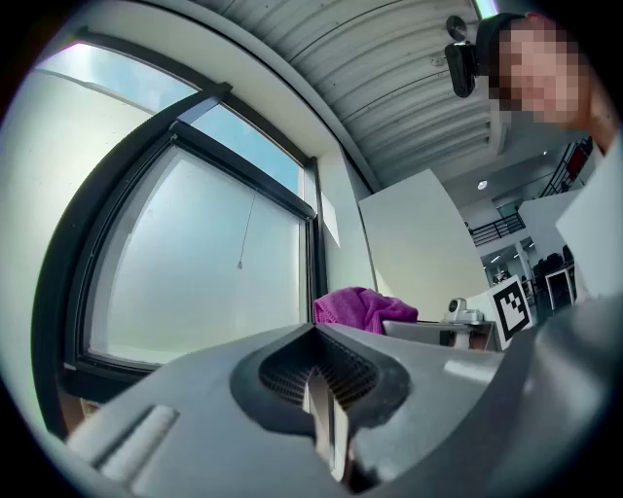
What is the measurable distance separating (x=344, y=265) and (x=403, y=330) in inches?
23.60

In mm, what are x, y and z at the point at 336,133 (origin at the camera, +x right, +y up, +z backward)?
(205, 1068, -1120)

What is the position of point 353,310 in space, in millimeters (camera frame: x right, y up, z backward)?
(39, -58, -134)

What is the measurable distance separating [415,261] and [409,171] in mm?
1815

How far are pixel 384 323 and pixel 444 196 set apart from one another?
673mm

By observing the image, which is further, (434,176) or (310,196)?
(310,196)

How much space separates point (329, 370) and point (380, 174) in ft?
7.05

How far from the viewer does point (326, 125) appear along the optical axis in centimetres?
104.2

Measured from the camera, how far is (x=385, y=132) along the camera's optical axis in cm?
123.0

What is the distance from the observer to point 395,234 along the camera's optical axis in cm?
58.9

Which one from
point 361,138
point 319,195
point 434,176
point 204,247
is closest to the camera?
point 204,247

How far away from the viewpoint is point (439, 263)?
44.3 cm

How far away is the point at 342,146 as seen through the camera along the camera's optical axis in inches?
48.50

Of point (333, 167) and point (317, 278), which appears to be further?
point (333, 167)

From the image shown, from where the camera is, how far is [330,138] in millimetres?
1066

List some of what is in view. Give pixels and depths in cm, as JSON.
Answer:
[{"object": "cloth", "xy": [363, 307], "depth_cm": 13.8}]

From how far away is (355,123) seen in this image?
1.16 meters

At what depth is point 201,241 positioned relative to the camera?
17.25 inches
